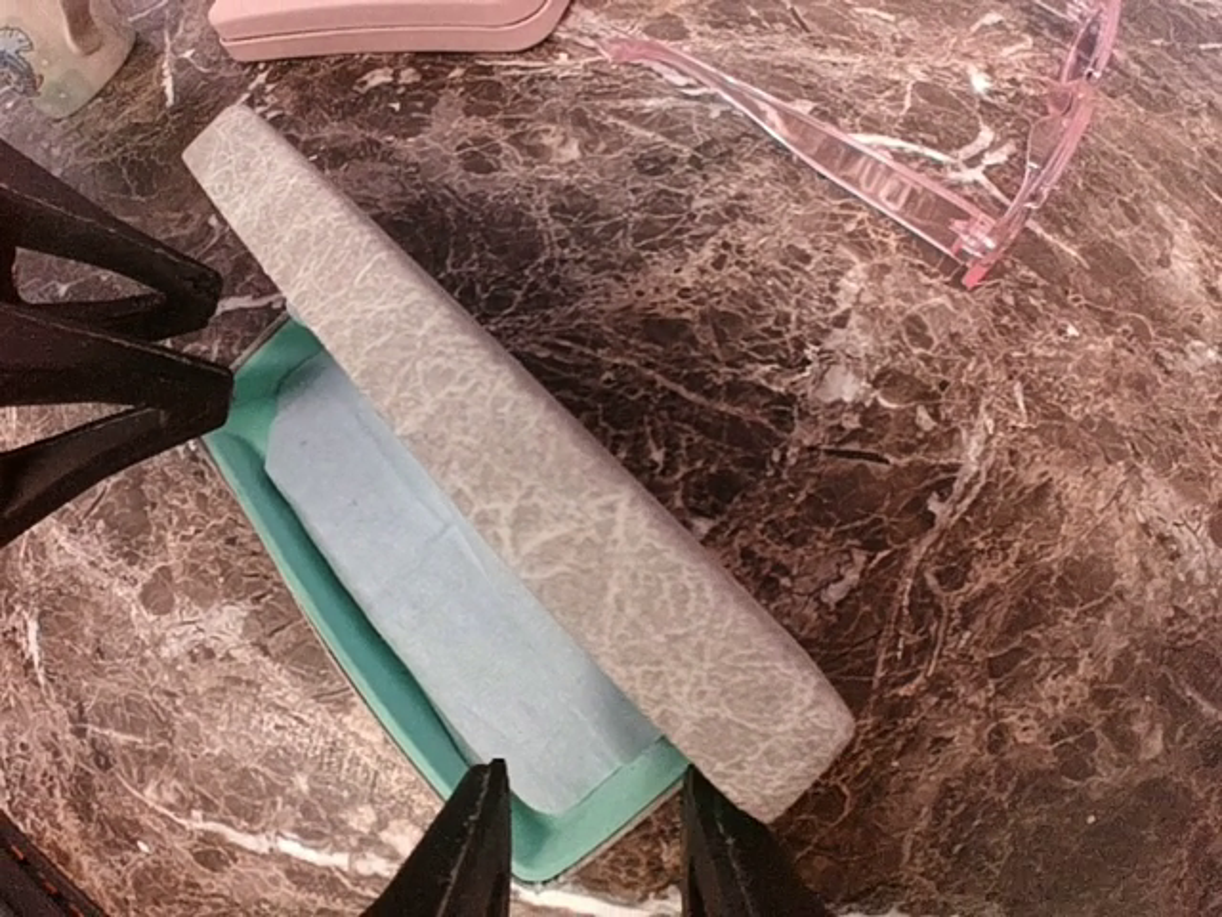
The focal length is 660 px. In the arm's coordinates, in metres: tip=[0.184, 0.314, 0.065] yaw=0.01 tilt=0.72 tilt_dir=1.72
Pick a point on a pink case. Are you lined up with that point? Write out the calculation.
Pink case: at (260, 29)
Where the gripper would land if lowered straight down: (624, 741)
Gap right in the picture ≈ -0.143 m
Gap up in the picture ≈ 0.255 m
Picture right, in the arm's axes = (cos(yaw), sin(yaw)) = (cos(0.01), sin(0.01)) = (1.000, 0.010)
Picture up, in the arm's axes = (-sin(yaw), cos(yaw)) = (-0.010, 1.000)
Move = gap right × picture right + gap up × picture up = -0.143 × (1.000, 0.010) + 0.255 × (-0.010, 1.000) = (-0.146, 0.254) m
Goal = tip + move = (0.184, 0.314) + (-0.146, 0.254) = (0.038, 0.568) m
Length of the move = √((-0.146)² + 0.254²) = 0.293 m
Lined up (within 0.02 m)? 0.293 ≥ 0.02, so no
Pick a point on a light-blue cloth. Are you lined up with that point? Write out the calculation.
Light-blue cloth: at (520, 696)
Where the gripper would land if lowered straight down: (624, 741)
Gap right in the picture ≈ -0.024 m
Gap up in the picture ≈ 0.010 m
Picture right, in the arm's axes = (cos(yaw), sin(yaw)) = (cos(0.01), sin(0.01)) = (1.000, 0.010)
Picture up, in the arm's axes = (-sin(yaw), cos(yaw)) = (-0.010, 1.000)
Move = gap right × picture right + gap up × picture up = -0.024 × (1.000, 0.010) + 0.010 × (-0.010, 1.000) = (-0.024, 0.010) m
Goal = tip + move = (0.184, 0.314) + (-0.024, 0.010) = (0.160, 0.324) m
Length of the move = √((-0.024)² + 0.010²) = 0.026 m
Lined up (within 0.02 m)? 0.026 ≥ 0.02, so no
